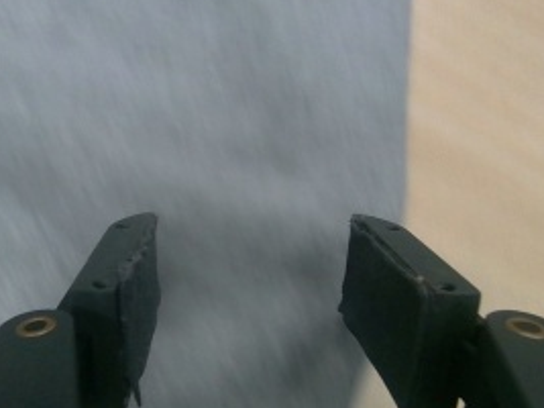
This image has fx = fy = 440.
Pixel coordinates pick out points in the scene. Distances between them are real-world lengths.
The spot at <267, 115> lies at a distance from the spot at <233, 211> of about 1.4 inches.
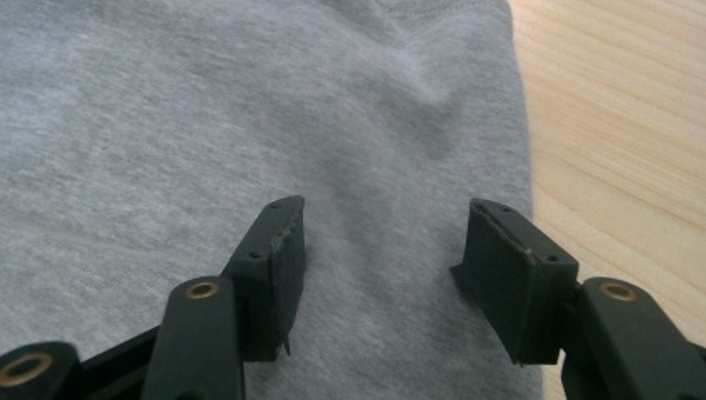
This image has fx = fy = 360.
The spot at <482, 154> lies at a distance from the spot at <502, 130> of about 0.5 inches.
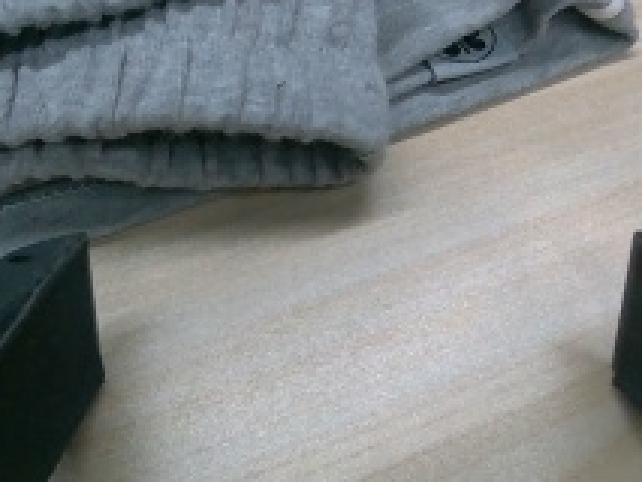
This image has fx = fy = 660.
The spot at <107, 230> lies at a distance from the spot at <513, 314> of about 2.8 inches.
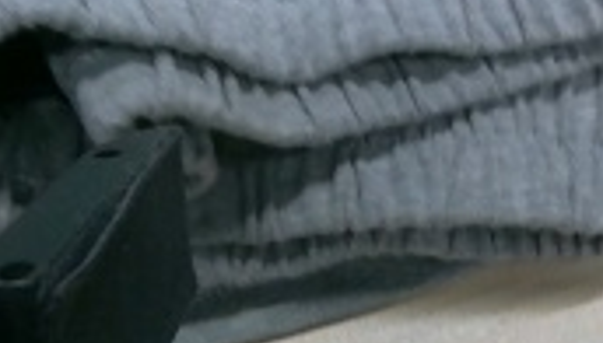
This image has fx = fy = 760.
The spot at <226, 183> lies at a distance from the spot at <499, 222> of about 2.0 inches.
